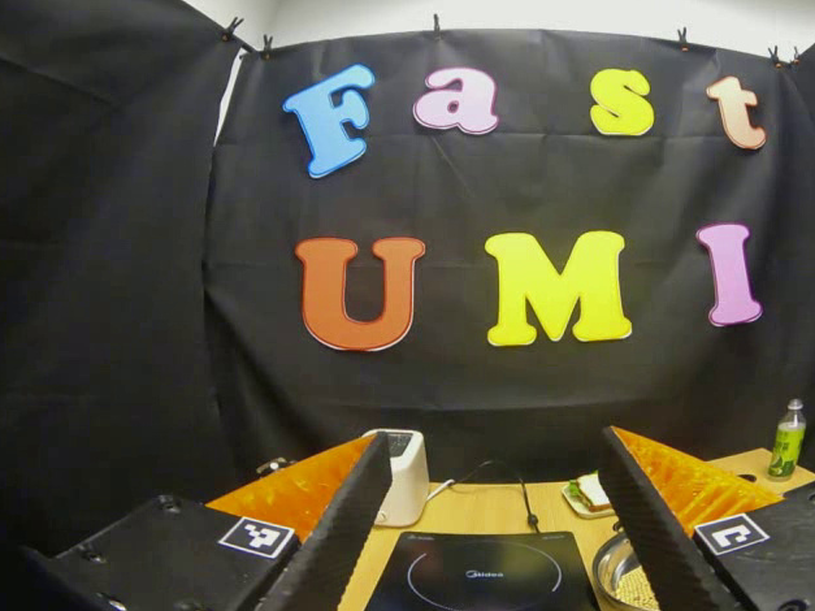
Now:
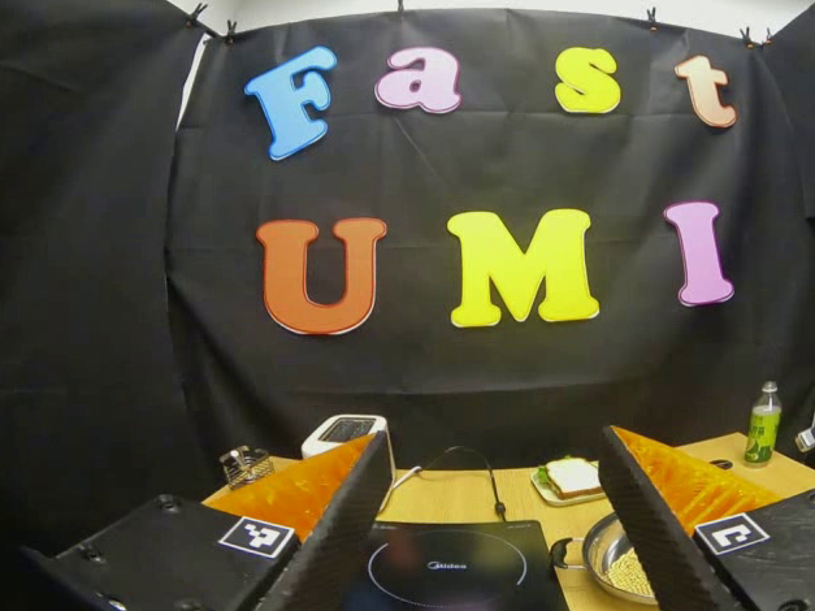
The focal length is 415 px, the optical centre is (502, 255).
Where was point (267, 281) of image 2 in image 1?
[306, 297]
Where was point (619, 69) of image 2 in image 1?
[652, 91]
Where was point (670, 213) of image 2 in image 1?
[702, 235]
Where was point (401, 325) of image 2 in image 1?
[438, 343]
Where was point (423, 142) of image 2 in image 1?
[460, 163]
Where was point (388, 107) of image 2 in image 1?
[426, 127]
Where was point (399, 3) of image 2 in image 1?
[435, 22]
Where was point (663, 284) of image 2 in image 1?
[694, 304]
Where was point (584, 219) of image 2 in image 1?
[618, 240]
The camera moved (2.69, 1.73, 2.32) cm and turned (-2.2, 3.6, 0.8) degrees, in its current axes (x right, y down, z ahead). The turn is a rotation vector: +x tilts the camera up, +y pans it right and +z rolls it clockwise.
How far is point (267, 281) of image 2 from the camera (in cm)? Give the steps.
In image 1: (306, 297)
Lens distortion: too large to triangulate
Depth ≈ 84.2 cm
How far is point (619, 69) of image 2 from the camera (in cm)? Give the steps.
In image 1: (652, 91)
Lens distortion: too large to triangulate
Depth ≈ 107.3 cm
